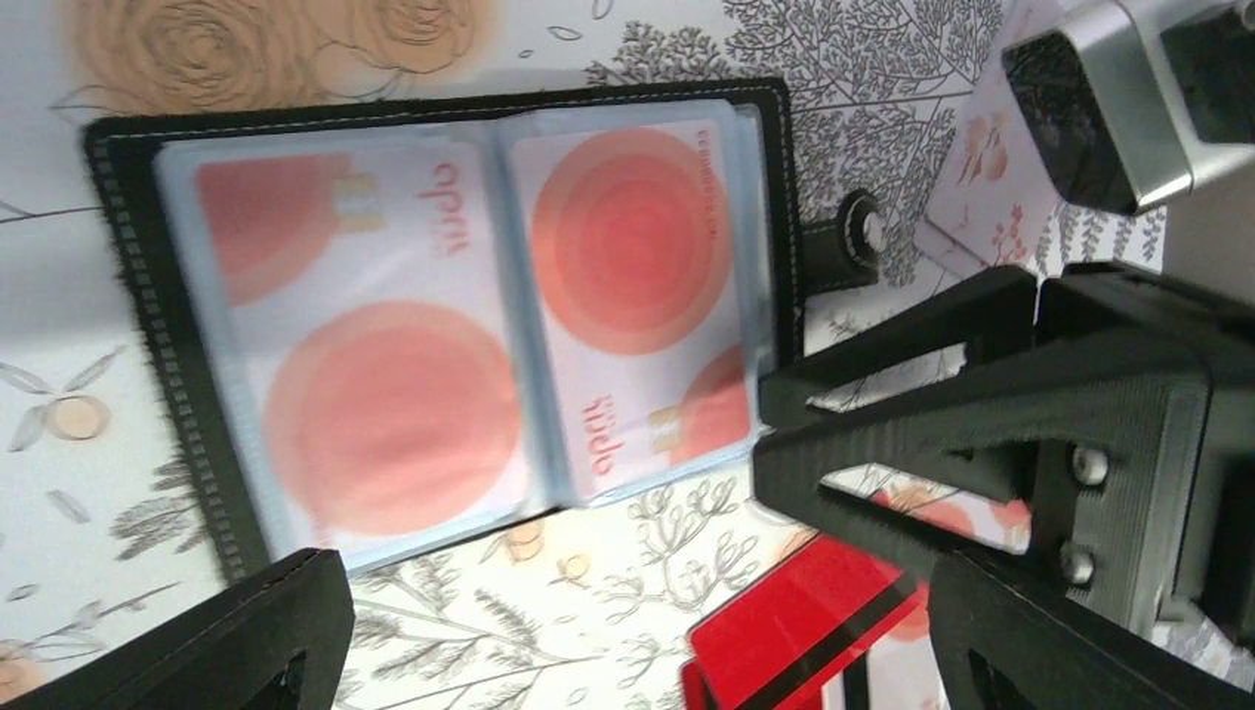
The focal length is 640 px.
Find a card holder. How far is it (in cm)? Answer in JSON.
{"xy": [141, 148], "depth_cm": 11.7}
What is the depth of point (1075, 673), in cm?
6.4
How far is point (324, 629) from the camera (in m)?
0.09
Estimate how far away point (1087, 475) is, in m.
0.12
